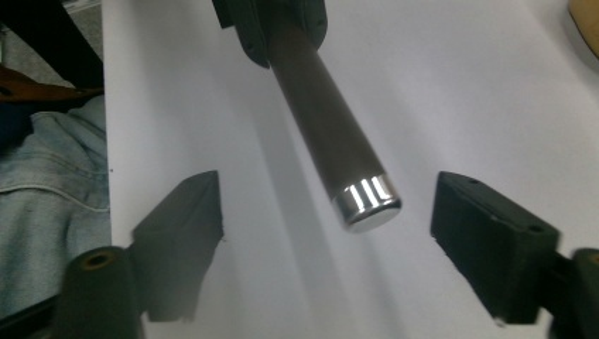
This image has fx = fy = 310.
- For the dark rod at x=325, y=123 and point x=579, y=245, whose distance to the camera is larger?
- point x=579, y=245
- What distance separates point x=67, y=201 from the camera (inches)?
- 10.3 inches
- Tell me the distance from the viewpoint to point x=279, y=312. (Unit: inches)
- 6.5 inches
